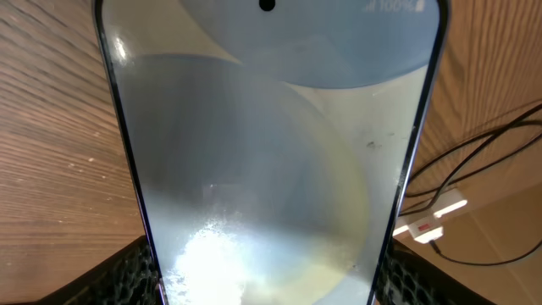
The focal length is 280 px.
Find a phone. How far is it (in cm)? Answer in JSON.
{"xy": [272, 91], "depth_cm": 6.4}
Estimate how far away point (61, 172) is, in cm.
15.2
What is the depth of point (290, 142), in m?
0.069
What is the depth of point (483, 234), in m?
0.749
